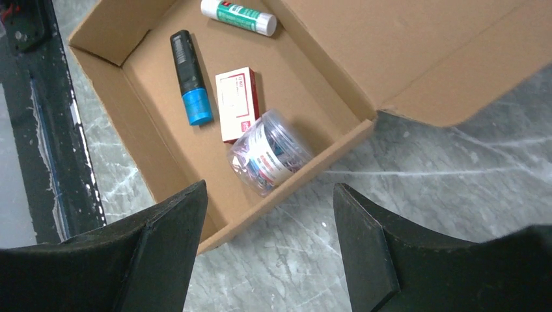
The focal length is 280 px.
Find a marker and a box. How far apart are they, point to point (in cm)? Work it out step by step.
Marker: at (189, 71), depth ≈ 29.5 cm
Box: at (236, 86), depth ≈ 27.6 cm
Offset in the image plane ≈ 5.7 cm
Depth offset = 29.5 − 27.6 = 1.9 cm
Distance = √(offset in the image plane² + depth offset²) = √(5.7² + 1.9²) = 6.0 cm
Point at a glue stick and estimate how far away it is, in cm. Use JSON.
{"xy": [259, 22], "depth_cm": 26.9}
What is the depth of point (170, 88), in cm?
31.9
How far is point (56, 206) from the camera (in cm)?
36.1
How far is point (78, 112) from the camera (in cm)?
36.4
